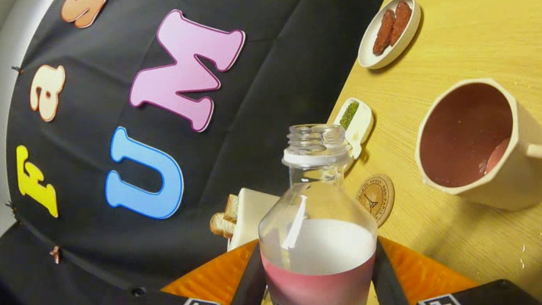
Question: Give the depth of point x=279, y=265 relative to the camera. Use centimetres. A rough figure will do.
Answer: ~10 centimetres

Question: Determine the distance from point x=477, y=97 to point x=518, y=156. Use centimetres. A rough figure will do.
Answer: ~6 centimetres

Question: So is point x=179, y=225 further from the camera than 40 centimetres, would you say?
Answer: yes

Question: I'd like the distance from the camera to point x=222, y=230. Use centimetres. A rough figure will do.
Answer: ~49 centimetres

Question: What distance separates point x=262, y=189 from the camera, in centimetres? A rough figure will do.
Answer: ~78 centimetres

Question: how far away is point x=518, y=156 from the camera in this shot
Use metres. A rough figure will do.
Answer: ~0.08 metres

